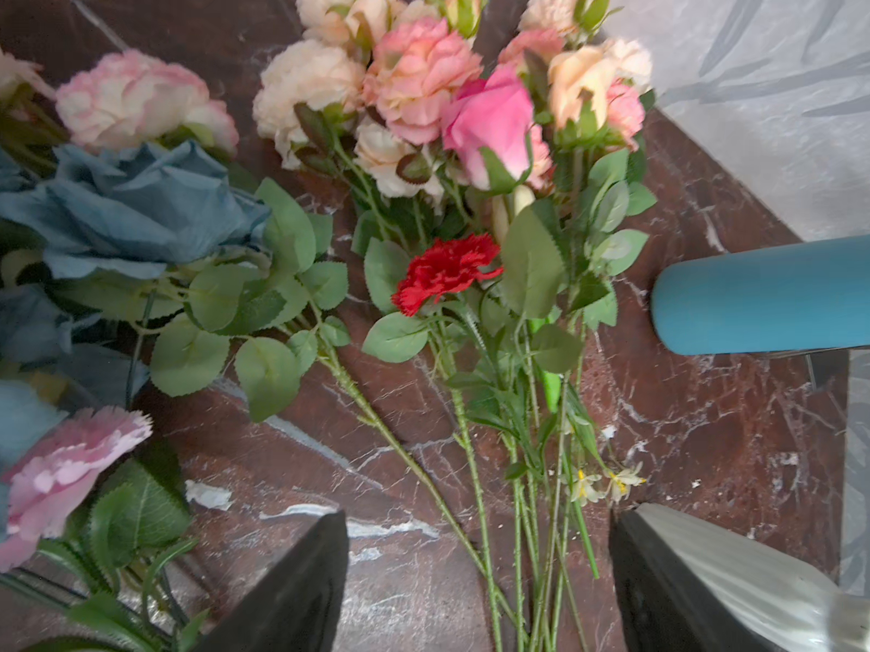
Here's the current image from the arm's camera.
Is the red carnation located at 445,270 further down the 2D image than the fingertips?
No.
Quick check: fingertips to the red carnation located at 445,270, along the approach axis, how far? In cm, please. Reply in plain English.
In the gripper's forward direction, the gap from the tips to the red carnation located at 445,270 measures 13.9cm.
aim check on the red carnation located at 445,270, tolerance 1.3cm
No
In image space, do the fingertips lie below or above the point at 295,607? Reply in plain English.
The fingertips appear above the point at 295,607 in the picture.
